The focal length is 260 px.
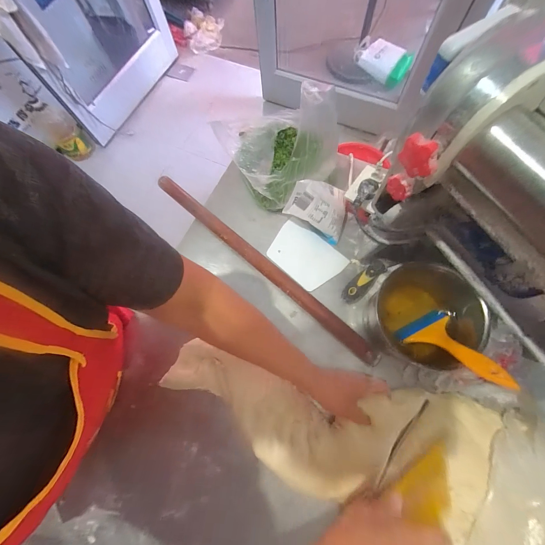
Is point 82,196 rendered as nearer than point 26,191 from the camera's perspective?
No

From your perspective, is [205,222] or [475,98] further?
[205,222]

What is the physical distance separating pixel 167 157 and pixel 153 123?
0.849 feet

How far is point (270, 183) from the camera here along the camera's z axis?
476mm

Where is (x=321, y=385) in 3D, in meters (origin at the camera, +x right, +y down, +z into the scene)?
(0.069, 0.159, 0.363)

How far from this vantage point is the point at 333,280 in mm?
510

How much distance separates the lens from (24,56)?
1.09m

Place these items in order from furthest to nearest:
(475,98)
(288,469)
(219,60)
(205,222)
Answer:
(219,60), (205,222), (288,469), (475,98)

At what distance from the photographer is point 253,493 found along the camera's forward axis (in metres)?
0.41

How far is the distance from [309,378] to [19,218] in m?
0.34

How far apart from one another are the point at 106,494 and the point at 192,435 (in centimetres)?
16.0

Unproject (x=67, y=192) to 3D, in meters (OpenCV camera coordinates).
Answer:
(-0.147, -0.057, 0.185)

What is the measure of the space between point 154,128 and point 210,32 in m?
0.88

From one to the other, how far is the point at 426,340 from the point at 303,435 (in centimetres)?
23.6

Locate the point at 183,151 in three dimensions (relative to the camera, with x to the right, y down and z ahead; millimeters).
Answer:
(-560, -760, 1628)

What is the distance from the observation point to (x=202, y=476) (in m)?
0.42

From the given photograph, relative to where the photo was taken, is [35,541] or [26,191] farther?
[35,541]

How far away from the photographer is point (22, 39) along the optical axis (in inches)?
38.90

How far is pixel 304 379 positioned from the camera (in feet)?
1.19

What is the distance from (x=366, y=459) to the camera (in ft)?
1.18

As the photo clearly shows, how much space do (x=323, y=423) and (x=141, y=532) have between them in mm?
334

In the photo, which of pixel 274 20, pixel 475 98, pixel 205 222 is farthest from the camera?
pixel 274 20

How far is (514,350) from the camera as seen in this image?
0.36m
